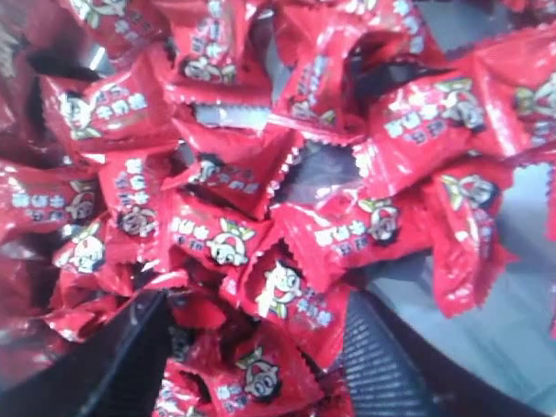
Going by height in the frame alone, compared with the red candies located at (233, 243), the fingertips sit lower.
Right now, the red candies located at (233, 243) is 0.02 m from the gripper tips.
